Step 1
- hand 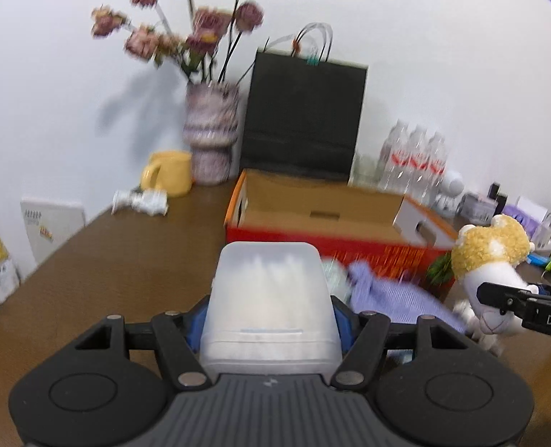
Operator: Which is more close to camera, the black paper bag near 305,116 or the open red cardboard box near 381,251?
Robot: the open red cardboard box
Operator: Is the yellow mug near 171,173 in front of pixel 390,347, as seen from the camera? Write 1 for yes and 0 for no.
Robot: 0
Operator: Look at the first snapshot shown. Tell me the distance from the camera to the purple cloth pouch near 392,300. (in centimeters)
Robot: 24.6 centimeters
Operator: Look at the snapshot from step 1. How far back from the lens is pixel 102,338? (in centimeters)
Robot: 7.5 centimeters
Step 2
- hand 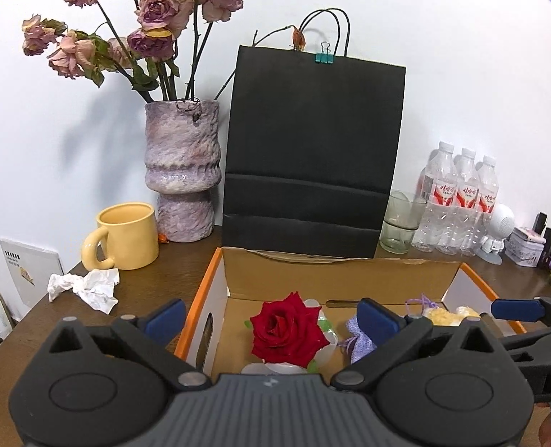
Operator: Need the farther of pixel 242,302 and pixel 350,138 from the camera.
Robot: pixel 350,138
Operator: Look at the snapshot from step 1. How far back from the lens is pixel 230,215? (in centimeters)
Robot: 29.7 centimeters
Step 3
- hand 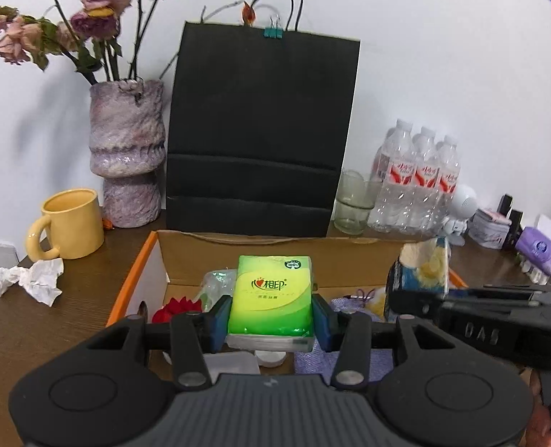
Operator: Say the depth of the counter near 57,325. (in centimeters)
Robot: 20.3 centimeters
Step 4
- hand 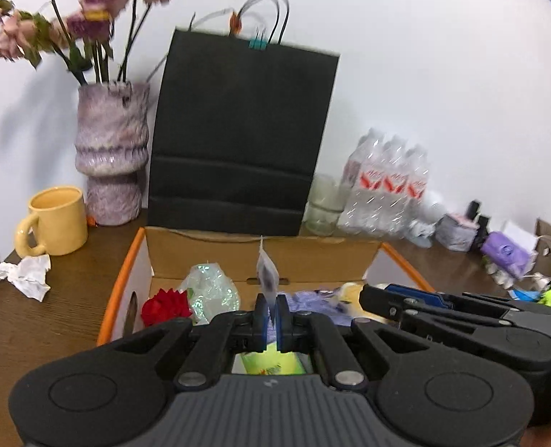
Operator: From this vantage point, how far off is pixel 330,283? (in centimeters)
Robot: 37.8 centimeters
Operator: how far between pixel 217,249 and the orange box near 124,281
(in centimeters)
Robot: 13.0 centimeters
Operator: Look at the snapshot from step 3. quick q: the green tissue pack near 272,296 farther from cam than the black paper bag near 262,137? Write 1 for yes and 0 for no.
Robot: 0
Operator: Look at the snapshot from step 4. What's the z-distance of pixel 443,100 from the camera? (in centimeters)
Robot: 50.9 centimeters
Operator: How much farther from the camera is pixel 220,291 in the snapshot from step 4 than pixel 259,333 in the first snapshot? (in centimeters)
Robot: 14.7 centimeters
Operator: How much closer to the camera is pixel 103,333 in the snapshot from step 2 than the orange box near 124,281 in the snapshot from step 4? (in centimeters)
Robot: 12.6 centimeters
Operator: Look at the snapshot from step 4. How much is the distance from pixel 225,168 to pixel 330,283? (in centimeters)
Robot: 23.2 centimeters
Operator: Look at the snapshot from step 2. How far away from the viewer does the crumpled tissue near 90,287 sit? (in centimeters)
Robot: 28.3 centimeters
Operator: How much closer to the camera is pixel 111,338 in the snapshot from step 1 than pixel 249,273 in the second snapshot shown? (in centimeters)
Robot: 24.2 centimeters
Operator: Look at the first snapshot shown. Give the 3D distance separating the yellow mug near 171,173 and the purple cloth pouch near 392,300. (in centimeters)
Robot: 46.0 centimeters
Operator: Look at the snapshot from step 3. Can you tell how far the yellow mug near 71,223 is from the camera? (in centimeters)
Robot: 28.8 centimeters
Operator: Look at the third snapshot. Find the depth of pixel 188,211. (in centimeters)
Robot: 39.2 centimeters
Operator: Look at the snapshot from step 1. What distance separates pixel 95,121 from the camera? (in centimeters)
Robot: 66.1 centimeters
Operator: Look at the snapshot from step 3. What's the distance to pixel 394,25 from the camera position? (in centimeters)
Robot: 38.2 centimeters
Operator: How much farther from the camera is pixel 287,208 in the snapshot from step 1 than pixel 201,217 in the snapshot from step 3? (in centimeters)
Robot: 11.3 centimeters
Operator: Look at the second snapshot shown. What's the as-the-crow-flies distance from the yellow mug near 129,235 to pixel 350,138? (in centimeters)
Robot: 34.6 centimeters
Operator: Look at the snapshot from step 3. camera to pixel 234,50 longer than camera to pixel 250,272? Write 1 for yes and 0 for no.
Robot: 1
